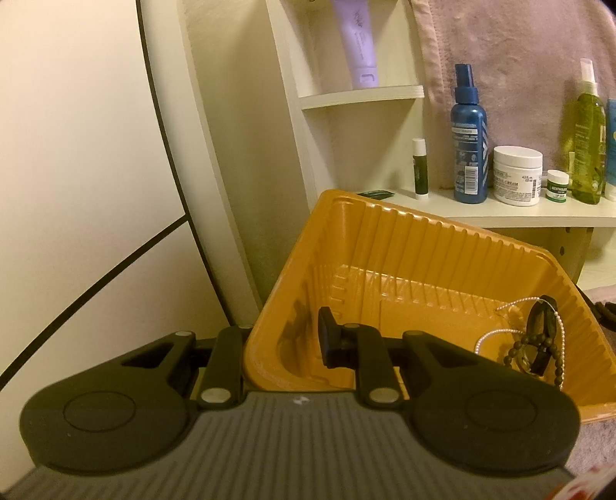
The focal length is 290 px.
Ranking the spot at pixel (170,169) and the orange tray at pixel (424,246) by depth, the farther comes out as the spot at pixel (170,169).
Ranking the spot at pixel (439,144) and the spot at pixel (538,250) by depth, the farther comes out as the spot at pixel (439,144).
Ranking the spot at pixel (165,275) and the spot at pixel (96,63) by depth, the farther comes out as the spot at pixel (165,275).
